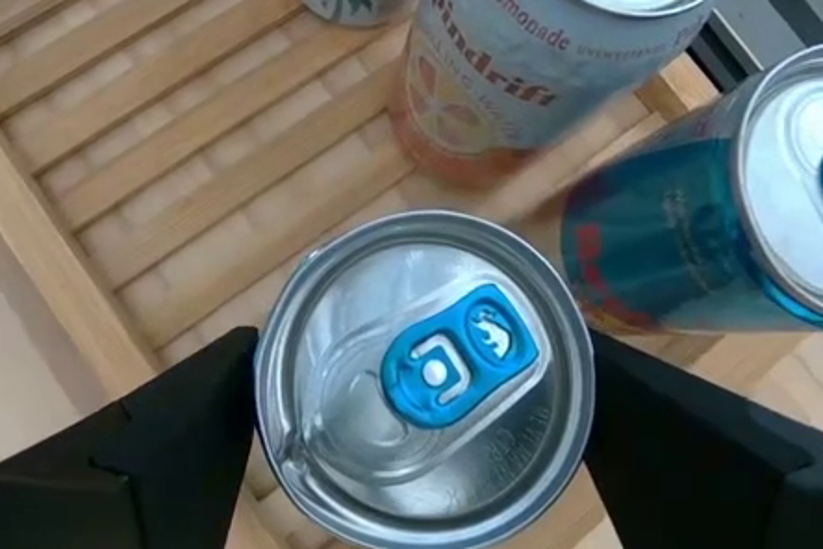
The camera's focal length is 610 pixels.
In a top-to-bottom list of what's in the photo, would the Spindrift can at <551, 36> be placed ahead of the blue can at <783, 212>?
Yes.

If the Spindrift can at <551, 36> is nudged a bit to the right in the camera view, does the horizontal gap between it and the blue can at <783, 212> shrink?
Yes.

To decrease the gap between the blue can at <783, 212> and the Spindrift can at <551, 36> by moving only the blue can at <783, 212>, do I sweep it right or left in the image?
Left.

